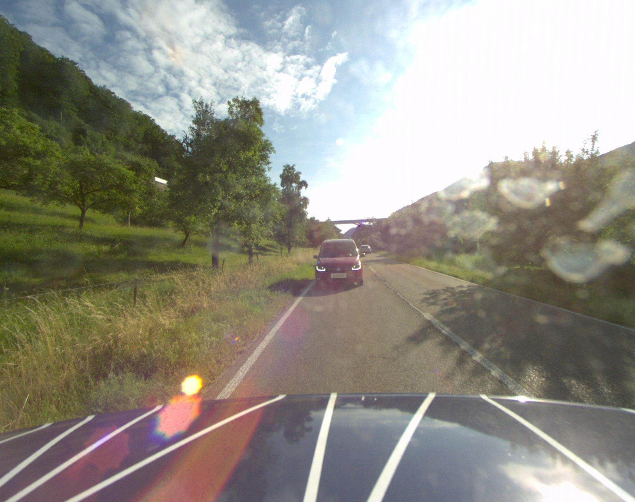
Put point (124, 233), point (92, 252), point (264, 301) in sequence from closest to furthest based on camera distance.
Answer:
point (264, 301), point (92, 252), point (124, 233)

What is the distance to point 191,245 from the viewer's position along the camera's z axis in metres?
20.7

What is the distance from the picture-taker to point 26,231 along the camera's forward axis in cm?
1449

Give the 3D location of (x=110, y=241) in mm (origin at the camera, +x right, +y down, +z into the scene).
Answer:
(-11450, -537, 16961)

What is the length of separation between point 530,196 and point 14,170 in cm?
2700

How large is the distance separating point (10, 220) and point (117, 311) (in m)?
19.2

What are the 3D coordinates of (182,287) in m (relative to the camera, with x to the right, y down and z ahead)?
(-4.37, 1.18, 9.83)

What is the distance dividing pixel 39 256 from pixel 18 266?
1.14 meters

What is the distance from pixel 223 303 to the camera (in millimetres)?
8234

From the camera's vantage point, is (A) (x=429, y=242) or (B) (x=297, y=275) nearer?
(B) (x=297, y=275)

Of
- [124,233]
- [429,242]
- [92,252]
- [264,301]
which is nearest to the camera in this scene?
[264,301]

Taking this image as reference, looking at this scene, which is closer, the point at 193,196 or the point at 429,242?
the point at 193,196

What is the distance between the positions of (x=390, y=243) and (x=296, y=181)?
33112mm

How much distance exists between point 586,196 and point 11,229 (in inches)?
987

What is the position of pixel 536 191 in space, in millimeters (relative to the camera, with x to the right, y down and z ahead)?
(7757, -2103, 9773)

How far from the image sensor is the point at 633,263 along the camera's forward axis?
37.0 ft

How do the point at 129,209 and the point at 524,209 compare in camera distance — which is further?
the point at 129,209

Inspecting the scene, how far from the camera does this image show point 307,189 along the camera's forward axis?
3245 centimetres

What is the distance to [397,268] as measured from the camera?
59.0ft

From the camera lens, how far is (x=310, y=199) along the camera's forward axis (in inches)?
1210

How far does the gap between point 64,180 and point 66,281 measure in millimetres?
11909

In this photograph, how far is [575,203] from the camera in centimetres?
965

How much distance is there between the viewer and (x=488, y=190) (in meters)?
12.7
